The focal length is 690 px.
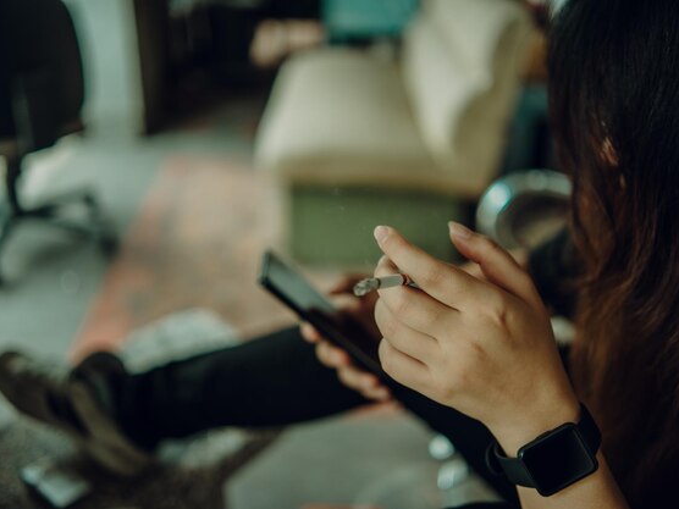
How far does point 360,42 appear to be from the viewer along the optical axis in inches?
153

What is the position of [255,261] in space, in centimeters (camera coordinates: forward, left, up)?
(226, 28, -2)

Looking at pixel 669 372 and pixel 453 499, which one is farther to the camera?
pixel 453 499

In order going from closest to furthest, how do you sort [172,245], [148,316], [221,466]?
[221,466] → [148,316] → [172,245]

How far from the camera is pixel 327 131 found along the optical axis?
206 centimetres

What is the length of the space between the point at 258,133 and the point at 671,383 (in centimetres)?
290

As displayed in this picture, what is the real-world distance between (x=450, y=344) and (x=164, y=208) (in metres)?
2.18

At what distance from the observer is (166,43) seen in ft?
11.9

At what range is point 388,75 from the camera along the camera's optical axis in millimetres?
2781

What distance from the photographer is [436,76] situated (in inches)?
89.1

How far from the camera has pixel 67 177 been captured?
9.24 feet

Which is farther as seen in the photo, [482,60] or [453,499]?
[482,60]

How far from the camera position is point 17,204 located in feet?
7.30

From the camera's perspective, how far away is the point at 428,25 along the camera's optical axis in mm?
2865

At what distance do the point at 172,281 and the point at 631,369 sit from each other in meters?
1.60

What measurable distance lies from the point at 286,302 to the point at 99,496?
21.1 inches

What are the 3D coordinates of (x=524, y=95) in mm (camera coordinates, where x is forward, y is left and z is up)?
(2645, -713, 612)

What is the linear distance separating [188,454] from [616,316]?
79 centimetres

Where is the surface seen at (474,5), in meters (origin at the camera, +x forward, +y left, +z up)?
(2.31, -0.45, 0.84)

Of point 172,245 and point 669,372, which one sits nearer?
point 669,372

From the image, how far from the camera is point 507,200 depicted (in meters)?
1.58

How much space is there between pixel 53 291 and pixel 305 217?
787 millimetres

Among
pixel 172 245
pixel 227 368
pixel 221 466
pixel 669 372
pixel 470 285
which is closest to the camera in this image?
pixel 470 285
